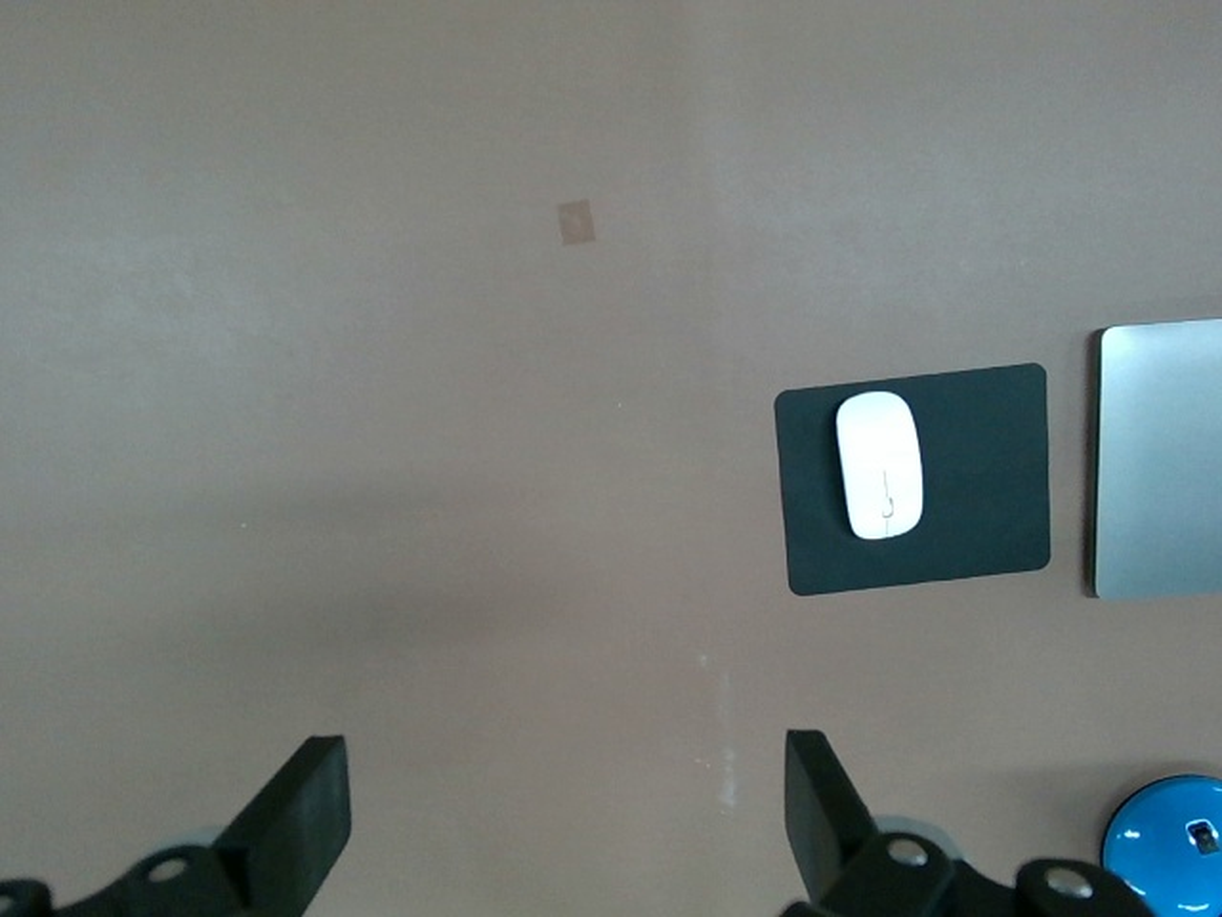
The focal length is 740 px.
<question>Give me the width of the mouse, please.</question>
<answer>Roughly 5.8 centimetres</answer>
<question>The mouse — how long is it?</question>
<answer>Roughly 11.2 centimetres</answer>
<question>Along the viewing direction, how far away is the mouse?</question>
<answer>Roughly 55.0 centimetres</answer>
